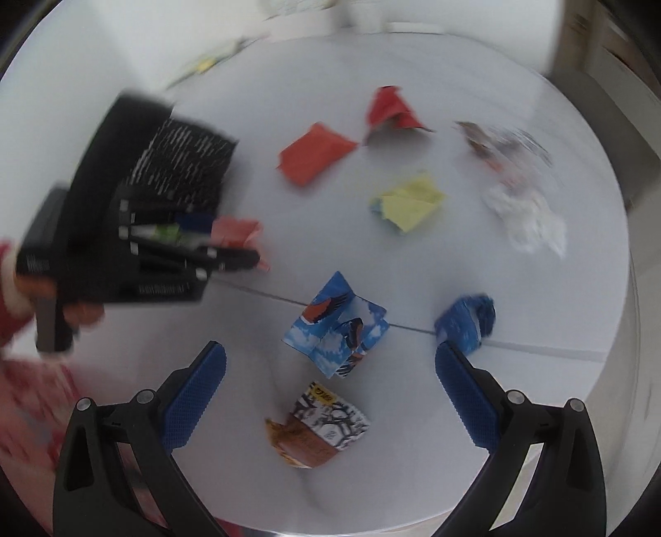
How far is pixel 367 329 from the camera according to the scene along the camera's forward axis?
0.132m

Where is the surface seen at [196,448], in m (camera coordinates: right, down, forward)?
(-0.114, 0.151, 0.157)

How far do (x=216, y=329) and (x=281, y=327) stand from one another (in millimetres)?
59

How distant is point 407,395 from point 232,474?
15.3 cm

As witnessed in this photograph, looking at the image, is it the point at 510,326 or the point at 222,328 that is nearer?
the point at 510,326

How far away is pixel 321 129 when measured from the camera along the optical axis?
0.770 feet

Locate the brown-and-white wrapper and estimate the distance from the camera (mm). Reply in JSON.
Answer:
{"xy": [318, 425], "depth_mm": 136}

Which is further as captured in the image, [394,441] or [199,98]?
[199,98]

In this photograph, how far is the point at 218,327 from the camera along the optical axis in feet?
0.637

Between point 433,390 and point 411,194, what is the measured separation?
147 millimetres

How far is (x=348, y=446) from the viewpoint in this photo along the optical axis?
147mm

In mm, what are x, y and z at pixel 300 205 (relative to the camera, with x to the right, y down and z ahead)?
(-26, -60, 224)

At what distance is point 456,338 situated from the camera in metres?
0.138

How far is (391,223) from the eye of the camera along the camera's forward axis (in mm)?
203

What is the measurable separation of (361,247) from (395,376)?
0.100 metres

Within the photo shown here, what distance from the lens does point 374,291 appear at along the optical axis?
18.5 cm

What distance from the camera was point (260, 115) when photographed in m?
0.299

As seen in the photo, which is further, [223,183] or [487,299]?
[223,183]
